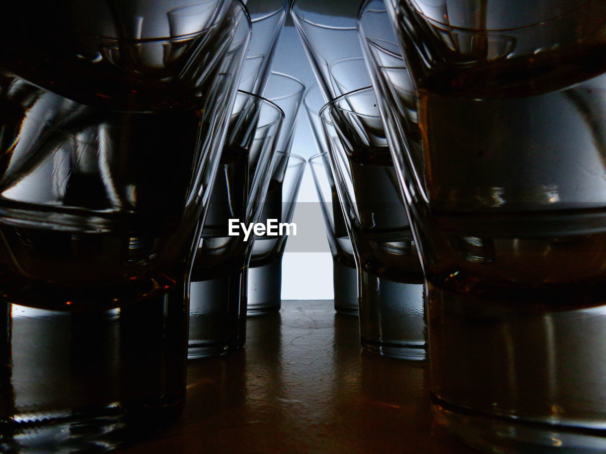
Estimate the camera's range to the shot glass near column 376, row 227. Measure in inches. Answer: approx. 9.9 in
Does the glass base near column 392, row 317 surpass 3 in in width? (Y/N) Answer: N
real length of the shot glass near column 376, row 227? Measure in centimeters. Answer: approx. 10.6 cm
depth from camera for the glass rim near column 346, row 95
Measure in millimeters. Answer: approx. 247 mm
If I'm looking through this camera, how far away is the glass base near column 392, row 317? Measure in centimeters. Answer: approx. 24.9 cm
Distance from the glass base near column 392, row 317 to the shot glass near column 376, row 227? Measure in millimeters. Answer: approx. 35 mm
